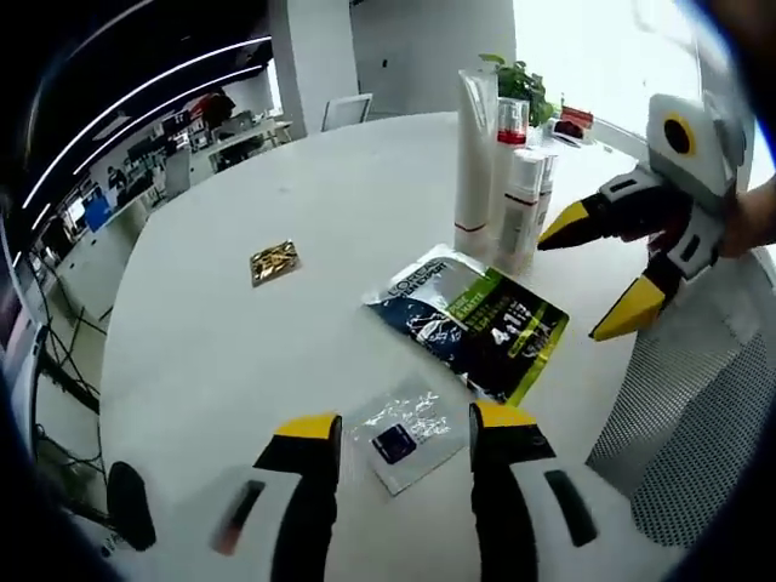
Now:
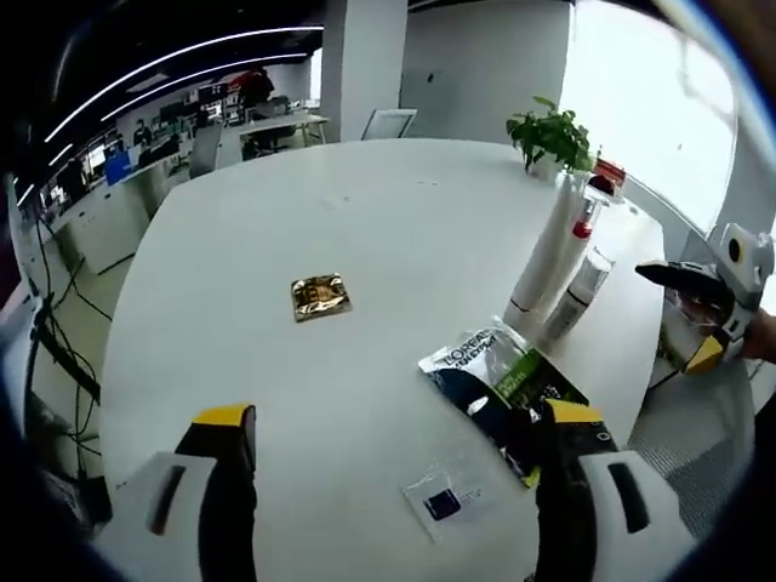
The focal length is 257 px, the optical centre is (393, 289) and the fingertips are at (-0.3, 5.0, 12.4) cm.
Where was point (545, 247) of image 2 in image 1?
[465, 156]
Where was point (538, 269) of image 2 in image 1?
[469, 183]
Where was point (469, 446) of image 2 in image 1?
[424, 377]
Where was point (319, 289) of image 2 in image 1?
[273, 256]
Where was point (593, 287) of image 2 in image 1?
[532, 182]
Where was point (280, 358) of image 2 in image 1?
[240, 321]
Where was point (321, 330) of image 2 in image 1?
[276, 290]
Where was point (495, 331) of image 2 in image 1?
[444, 258]
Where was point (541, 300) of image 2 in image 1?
[488, 217]
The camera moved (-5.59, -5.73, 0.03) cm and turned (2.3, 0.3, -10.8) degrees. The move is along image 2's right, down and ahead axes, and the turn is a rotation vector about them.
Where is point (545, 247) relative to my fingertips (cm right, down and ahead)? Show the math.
In image 1: (465, 156)
Lens distortion: too large to triangulate
Depth: about 20.2 cm
Right of the camera: about 13.8 cm
Down from the camera: about -3.8 cm
From the fingertips = (right, down, depth) - fingertips = (13.8, -3.8, 20.2) - (-0.3, 5.0, 12.4) = (14.1, -8.8, 7.8) cm
Between the fingers? no
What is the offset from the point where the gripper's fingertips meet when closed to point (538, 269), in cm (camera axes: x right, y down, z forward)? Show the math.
In image 1: (469, 183)
Lens distortion: too large to triangulate
Depth: about 21.9 cm
Right of the camera: about 14.0 cm
Down from the camera: about -1.9 cm
From the fingertips = (right, down, depth) - fingertips = (14.0, -1.9, 21.9) - (-0.3, 5.0, 12.4) = (14.3, -6.9, 9.5) cm
Between the fingers? no
